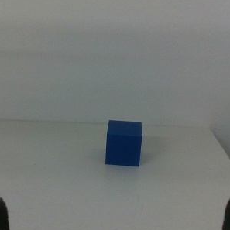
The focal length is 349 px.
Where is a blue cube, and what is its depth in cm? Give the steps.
Location: (124, 142)
Edge pixels: (122, 165), (125, 121)
Size in the image = sqrt((125 - 122)^2 + (165 - 121)^2) = 44 px
Physical size: about 6.8 cm
Depth = focal length * physical size / size in the image = 349 * 6.8 / 44 = 53.9 cm
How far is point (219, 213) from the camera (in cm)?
42.3
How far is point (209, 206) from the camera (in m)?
0.436
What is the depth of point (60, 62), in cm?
60.8
